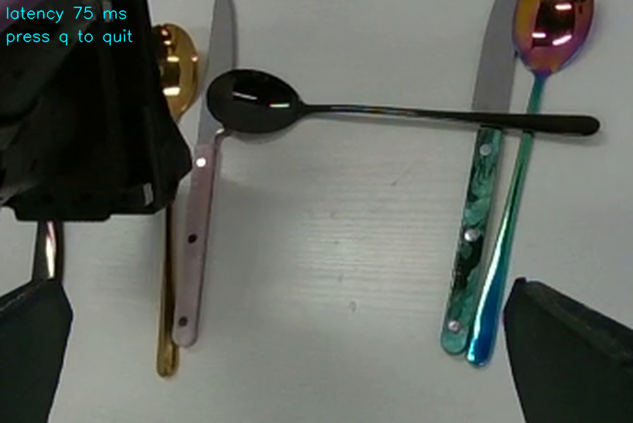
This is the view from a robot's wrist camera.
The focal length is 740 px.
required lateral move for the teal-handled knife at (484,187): Right
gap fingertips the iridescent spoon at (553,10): 28 cm
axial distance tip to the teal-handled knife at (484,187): 16 cm
